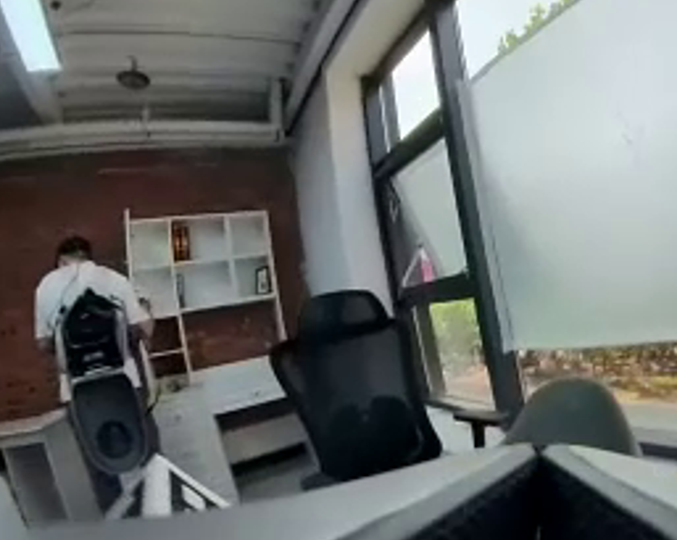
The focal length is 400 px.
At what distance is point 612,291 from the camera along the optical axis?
3.574 feet

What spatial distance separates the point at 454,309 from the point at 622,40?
5.212 ft

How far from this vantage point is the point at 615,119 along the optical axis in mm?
984

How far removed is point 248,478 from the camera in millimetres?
3060

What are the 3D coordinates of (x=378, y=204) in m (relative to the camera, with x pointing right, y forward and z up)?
(0.243, 2.665, 0.430)

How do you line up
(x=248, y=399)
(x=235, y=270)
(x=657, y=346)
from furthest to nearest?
(x=235, y=270)
(x=248, y=399)
(x=657, y=346)

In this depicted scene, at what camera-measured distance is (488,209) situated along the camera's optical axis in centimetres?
168.5

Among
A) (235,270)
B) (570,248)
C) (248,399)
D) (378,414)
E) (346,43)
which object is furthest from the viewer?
(235,270)

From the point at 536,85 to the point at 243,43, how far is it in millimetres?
2205

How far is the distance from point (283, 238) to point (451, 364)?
1.936 m

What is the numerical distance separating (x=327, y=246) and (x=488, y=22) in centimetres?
179.0

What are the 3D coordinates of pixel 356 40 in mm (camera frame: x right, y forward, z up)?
(19, 2307, 1365)

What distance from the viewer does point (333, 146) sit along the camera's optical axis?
2.618 m

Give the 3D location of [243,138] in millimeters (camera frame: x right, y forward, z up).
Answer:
(-807, 3404, 1039)

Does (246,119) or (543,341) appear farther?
(246,119)

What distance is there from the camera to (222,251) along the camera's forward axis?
329.0 cm

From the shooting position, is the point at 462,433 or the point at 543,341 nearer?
the point at 543,341

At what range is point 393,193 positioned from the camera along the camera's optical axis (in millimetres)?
2602

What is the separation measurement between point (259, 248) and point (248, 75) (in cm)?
134.7

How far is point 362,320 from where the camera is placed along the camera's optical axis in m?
1.536

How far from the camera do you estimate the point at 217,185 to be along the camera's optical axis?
138.47 inches

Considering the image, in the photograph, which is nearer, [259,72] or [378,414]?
[378,414]

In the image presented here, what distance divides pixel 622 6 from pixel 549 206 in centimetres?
76.5
